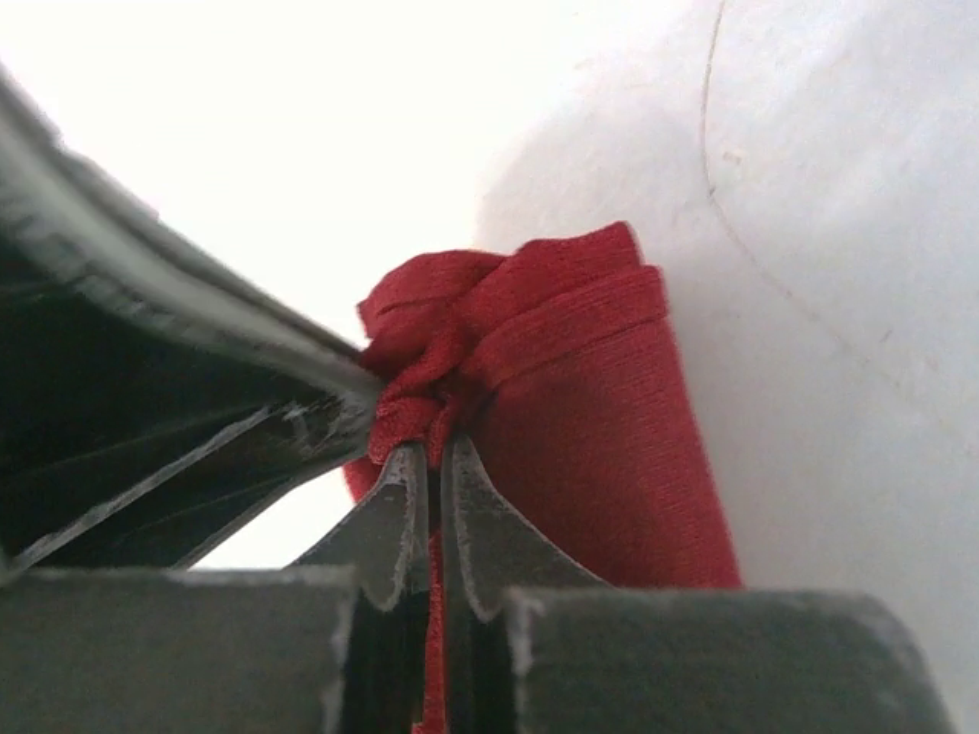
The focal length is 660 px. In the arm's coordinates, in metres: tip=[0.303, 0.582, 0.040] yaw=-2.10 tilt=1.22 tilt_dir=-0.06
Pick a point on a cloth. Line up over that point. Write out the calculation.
Cloth: pixel (520, 350)
Where the gripper would land: (436, 442)
Gap right in the picture ≈ 0.033 m
Gap up in the picture ≈ 0.016 m
Picture right, in the arm's axes = (cos(yaw), sin(yaw)) = (cos(-2.10), sin(-2.10)) = (-0.505, -0.863)
Picture up, in the arm's axes = (-sin(yaw), cos(yaw)) = (0.863, -0.505)
Move = gap right × picture right + gap up × picture up = 0.033 × (-0.505, -0.863) + 0.016 × (0.863, -0.505) = (-0.003, -0.037) m
Goal = tip + move = (0.303, 0.582) + (-0.003, -0.037) = (0.300, 0.545) m
Length of the move = √((-0.003)² + (-0.037)²) = 0.037 m
Lined up before moving (within 0.02 m)? 0.037 ≥ 0.02, so no
